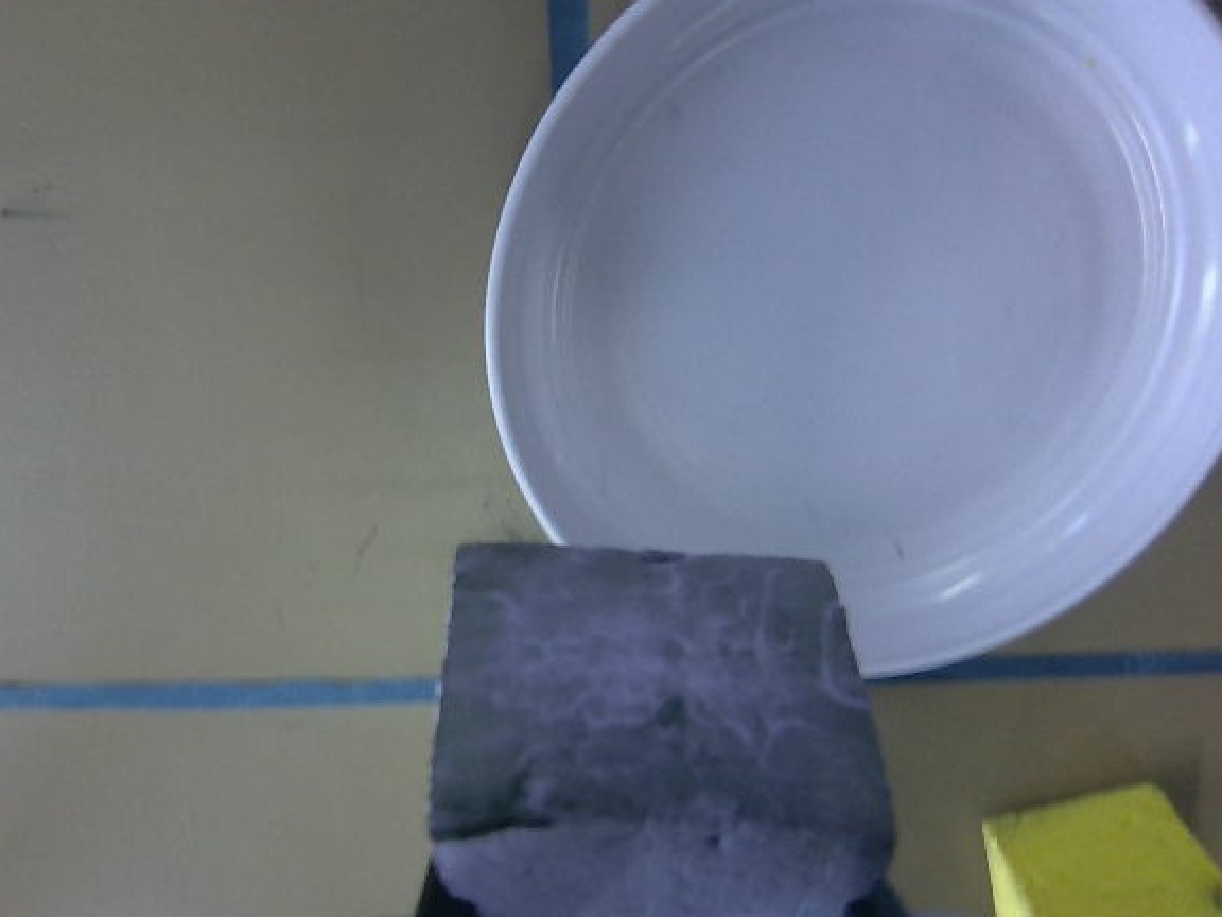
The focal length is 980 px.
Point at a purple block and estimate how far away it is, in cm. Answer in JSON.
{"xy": [654, 744], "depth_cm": 11.6}
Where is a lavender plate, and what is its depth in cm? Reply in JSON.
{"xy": [877, 319], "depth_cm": 27.1}
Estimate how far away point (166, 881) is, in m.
0.36
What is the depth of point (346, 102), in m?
0.25
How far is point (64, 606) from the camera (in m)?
0.31
